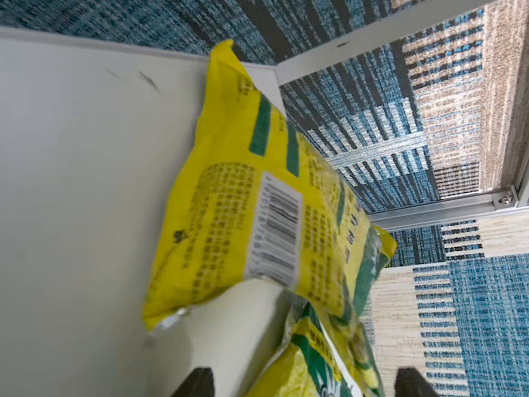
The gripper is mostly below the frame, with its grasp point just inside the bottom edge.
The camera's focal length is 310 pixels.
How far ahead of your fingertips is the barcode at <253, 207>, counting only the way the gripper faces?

about 0.020m

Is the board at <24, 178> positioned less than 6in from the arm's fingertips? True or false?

true

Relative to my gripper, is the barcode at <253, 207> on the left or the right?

left

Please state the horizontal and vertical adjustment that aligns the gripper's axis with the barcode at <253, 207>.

left by 0.016m, up by 0.046m

